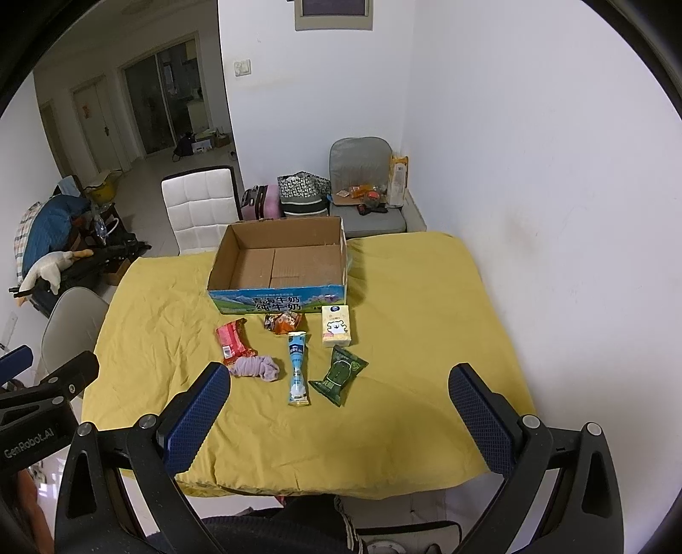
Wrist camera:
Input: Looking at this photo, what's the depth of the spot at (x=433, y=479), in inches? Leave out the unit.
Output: 17.4
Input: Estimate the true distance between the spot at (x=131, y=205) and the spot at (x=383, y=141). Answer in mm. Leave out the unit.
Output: 3228
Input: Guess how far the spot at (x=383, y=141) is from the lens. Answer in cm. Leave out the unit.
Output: 139.5
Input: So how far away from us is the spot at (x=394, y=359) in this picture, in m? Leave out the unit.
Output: 0.609
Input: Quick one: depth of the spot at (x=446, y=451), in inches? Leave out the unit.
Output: 18.3
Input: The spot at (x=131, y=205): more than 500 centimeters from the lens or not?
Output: no
